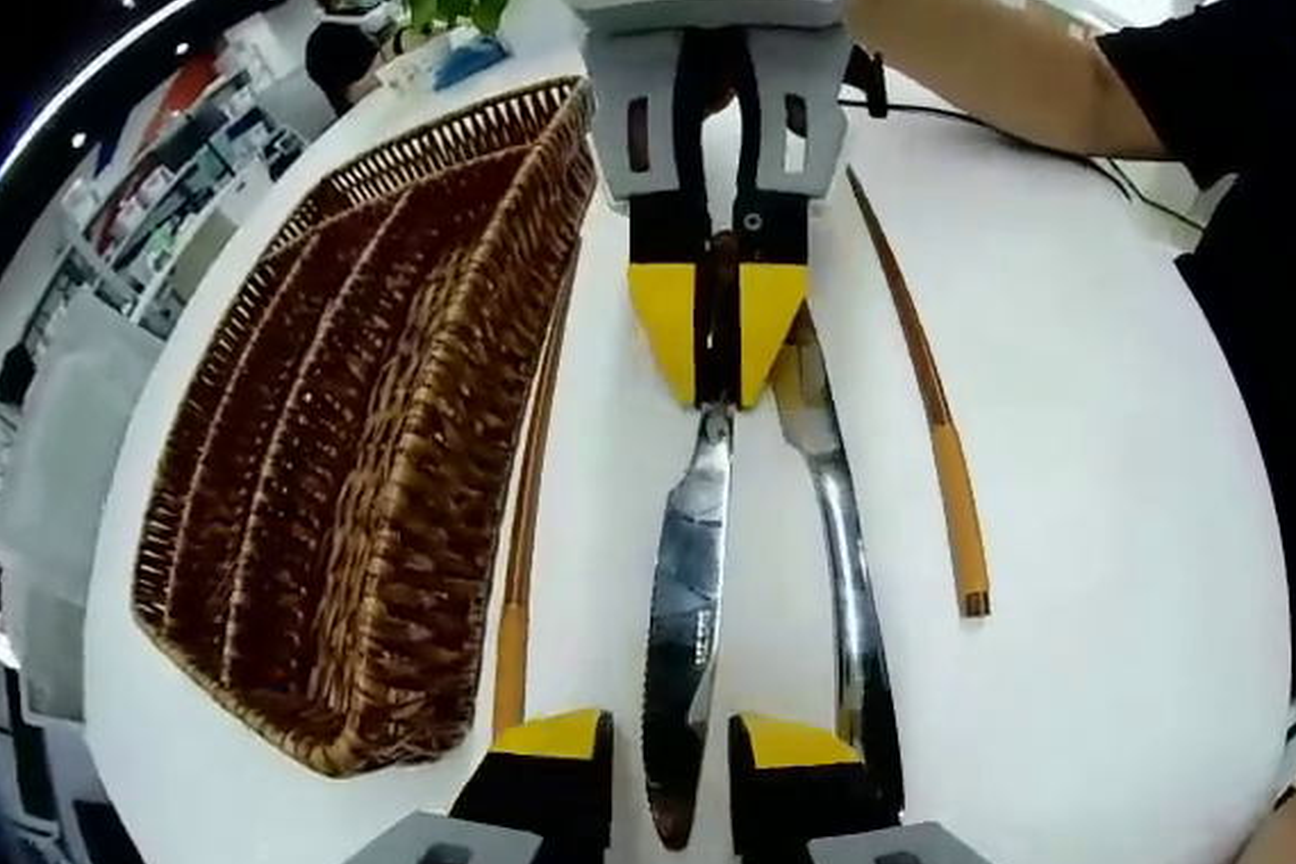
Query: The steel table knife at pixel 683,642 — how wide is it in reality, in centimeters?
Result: 1.8
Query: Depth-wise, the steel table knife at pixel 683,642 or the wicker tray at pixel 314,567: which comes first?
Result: steel table knife
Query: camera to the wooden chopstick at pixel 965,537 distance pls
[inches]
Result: 4.8
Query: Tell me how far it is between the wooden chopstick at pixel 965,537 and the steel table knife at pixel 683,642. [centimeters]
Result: 8.7
